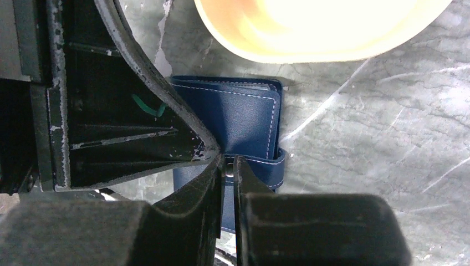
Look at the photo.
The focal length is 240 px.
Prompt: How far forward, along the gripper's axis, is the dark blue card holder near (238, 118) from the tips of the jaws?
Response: Around 0.7 in

